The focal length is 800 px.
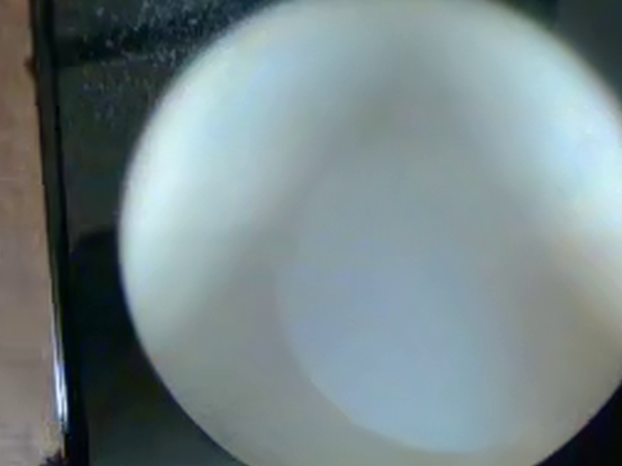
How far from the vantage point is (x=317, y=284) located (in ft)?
0.284

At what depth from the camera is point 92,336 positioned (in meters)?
0.092

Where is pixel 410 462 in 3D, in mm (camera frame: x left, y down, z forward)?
(-11, 26, 90)

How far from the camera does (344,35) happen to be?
3.20 inches

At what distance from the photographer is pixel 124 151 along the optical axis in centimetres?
8.7

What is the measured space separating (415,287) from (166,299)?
27 millimetres

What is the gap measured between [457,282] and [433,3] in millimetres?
29

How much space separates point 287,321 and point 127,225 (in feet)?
0.066

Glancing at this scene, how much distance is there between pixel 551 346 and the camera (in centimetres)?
8.5

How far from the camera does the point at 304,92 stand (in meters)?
0.083

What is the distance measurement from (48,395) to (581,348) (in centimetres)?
6.3

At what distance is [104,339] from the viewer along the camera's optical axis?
0.092m

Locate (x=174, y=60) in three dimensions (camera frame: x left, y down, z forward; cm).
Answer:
(1.4, -1.8, 8.5)

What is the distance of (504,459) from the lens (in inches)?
3.50

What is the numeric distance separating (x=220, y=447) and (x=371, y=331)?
2.2 centimetres

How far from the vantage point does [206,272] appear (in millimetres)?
88

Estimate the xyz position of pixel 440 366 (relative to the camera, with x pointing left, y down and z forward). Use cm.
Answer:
(-1.4, 1.5, 8.7)

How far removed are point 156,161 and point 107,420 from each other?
31 mm
